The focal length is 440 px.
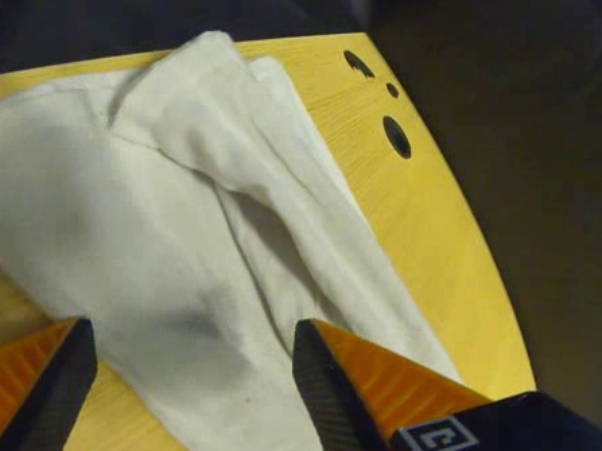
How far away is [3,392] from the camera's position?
3.18 inches

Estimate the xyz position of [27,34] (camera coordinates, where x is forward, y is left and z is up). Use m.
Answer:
(0.430, 0.355, 0.280)

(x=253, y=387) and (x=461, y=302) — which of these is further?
(x=461, y=302)

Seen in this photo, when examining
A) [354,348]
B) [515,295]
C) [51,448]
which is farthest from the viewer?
[515,295]

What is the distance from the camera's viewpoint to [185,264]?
0.561 feet

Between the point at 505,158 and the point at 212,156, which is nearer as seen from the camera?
the point at 212,156

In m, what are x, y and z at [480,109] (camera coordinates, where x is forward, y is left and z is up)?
(0.520, -0.245, 0.157)

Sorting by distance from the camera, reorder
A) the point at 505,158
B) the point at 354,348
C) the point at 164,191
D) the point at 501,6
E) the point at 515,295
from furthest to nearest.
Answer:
the point at 515,295 > the point at 505,158 > the point at 501,6 > the point at 164,191 > the point at 354,348

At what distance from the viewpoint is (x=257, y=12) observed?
54.6 cm

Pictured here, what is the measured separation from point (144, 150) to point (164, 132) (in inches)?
0.52

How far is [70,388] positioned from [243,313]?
9.3 cm

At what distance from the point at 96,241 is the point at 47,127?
5.3 centimetres

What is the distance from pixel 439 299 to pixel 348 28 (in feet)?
1.48

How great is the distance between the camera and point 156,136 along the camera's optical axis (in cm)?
17.7

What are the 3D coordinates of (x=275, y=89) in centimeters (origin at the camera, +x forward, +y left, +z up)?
(28.6, 1.6, 10.7)

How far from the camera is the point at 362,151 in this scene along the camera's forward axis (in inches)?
15.16

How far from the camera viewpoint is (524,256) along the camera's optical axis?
0.59 meters

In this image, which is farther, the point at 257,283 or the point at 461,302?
the point at 461,302

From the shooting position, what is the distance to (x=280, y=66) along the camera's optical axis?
11.93 inches

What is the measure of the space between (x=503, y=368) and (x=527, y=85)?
16.03 inches

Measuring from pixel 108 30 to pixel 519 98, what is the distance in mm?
559

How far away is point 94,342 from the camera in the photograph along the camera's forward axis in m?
0.14

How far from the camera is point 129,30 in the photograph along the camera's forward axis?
50.9 centimetres
